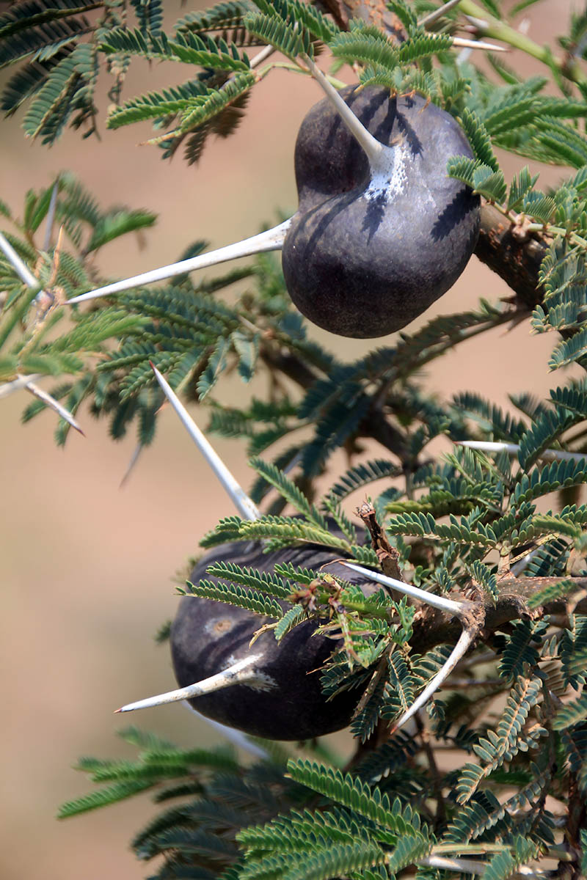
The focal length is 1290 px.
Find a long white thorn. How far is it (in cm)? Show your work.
Location: (195, 262)
Edge pixels: (67, 303), (285, 232)
Span in pixels = sqrt((285 - 67)^2 + (303 - 232)^2) = 229 px
Real span ≈ 3.2 cm
Distance from the camera = focal length * real span / span in pixels = 1290 * 3.2 / 229 = 18.0 cm
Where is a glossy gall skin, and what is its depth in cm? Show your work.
Location: (378, 218)
Edge pixels: (354, 336), (400, 97)
Span in pixels = sqrt((400 - 354)^2 + (336 - 97)^2) = 243 px
Real span ≈ 3.4 cm
Distance from the camera = focal length * real span / span in pixels = 1290 * 3.4 / 243 = 18.0 cm
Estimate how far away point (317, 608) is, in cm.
16.2
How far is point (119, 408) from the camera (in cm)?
22.7
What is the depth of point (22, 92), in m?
0.20
